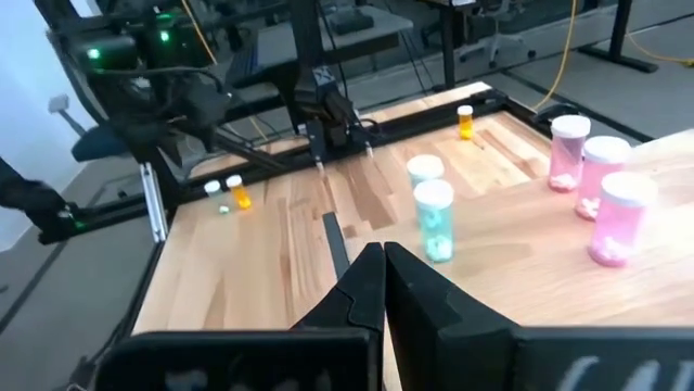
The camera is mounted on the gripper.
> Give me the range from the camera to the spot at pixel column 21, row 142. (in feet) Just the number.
7.8
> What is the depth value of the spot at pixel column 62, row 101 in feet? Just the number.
7.3
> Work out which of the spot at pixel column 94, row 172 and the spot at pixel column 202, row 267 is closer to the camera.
spot at pixel column 202, row 267
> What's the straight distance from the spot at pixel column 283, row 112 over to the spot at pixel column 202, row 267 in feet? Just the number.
2.0
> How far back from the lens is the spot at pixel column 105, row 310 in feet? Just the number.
5.7
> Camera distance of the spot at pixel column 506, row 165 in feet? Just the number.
2.0
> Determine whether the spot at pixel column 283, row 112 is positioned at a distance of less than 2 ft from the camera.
No.
